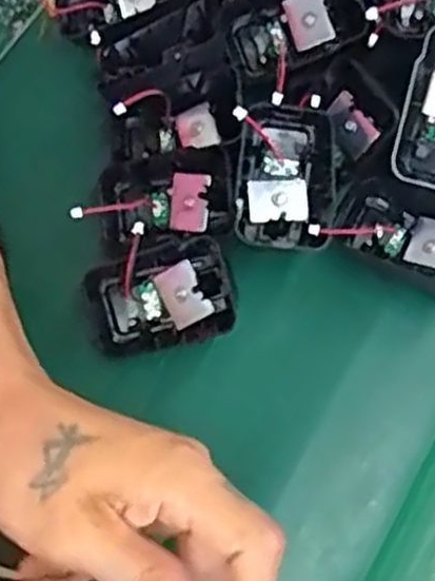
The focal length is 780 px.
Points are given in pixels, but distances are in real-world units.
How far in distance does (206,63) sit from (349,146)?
8.0 centimetres

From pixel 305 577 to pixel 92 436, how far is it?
0.122 meters

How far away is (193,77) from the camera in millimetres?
385

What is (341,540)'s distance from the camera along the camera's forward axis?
34.1 centimetres

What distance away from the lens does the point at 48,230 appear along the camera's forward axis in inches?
15.95

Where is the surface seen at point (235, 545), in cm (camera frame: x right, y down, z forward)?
(0.6, 8.4, 25.8)

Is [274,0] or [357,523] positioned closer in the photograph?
[357,523]

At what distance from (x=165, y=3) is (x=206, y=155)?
10.1cm

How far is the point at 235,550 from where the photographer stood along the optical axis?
0.258 metres

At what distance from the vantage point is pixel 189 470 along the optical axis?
0.271m

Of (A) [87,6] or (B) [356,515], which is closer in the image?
(B) [356,515]

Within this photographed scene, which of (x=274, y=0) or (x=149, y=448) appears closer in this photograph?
(x=149, y=448)

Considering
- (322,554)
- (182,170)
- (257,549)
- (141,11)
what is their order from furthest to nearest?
(141,11) > (182,170) > (322,554) > (257,549)

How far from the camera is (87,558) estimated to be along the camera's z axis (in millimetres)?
270

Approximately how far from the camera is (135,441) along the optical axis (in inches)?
10.91

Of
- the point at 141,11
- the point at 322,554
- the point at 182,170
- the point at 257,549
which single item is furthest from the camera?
the point at 141,11

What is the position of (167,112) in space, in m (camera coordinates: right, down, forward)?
(-0.024, -0.088, 0.389)

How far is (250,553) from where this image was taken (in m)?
0.257

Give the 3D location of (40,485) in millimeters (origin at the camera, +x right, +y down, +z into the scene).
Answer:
(-61, 67, 271)

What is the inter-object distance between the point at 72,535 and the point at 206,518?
0.047 meters

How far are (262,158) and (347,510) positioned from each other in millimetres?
166

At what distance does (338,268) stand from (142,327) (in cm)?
9.7

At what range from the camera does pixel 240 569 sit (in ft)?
0.842
